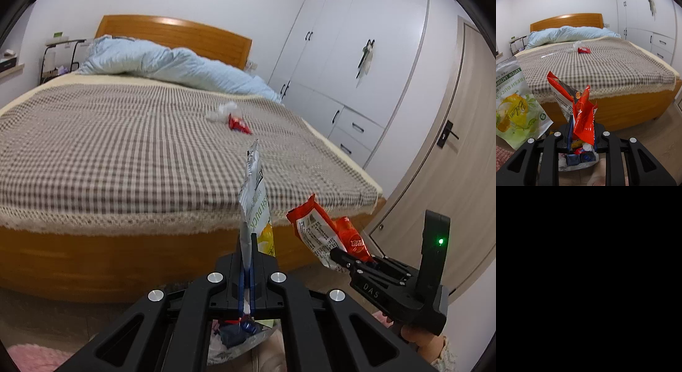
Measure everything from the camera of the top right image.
Q1. Find the depth of the small red packet located at x=584, y=50. In centimetres, please. No need to be exact. Don't use digits.
A1. forty-nine centimetres

Q2. Find the depth of the white crumpled tissue located at x=578, y=44. In centimetres, please. No need to be exact. Don't use digits.
A2. fifty centimetres

Q3. Find the depth of the thin white strip located at x=547, y=55. In centimetres, please. No need to be exact. Don't use digits.
A3. fifty centimetres

Q4. Find the depth of the red snack wrapper located at x=581, y=113. In centimetres, please. No need to be exact. Don't use digits.
A4. nine centimetres

Q5. Find the depth of the spot at pixel x=561, y=107. In centimetres, please. No need to be exact. Don't use digits.
A5. thirteen centimetres

Q6. Find the depth of the spot at pixel x=611, y=27. In centimetres, please. No need to be exact. Don't use digits.
A6. one hundred seventy-six centimetres

Q7. What depth does the camera see the spot at pixel x=567, y=127 at, in centimetres? No need to be exact. Don't use digits.
A7. nine centimetres

